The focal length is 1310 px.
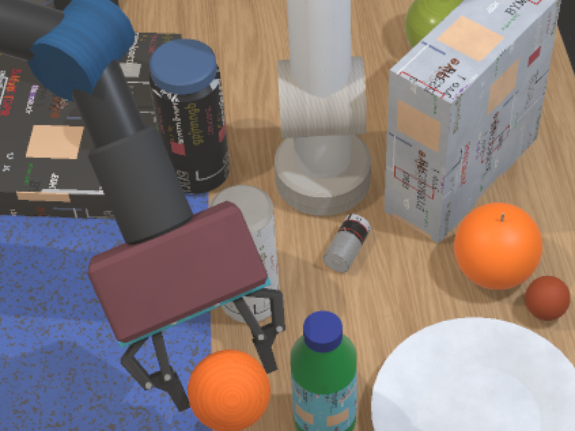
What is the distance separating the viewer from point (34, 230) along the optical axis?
1237 millimetres

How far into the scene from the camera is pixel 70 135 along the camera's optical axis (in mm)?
1263

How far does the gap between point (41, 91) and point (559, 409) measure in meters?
0.589

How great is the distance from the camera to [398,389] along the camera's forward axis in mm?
1099

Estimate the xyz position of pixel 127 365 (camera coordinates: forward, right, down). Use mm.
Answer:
(962, -117, 110)

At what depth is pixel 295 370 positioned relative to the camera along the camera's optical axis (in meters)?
1.016

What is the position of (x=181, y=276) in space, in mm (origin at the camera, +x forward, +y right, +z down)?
(942, -76, 44)

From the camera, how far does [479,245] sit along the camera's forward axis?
1.129 m

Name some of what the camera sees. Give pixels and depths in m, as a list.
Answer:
- box (468,101): 1.091 m
- battery (347,244): 1.182 m
- ball (547,298): 1.124 m

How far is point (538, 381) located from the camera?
1.103 metres

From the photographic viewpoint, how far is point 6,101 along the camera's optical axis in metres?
1.294

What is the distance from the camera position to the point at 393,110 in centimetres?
112.3
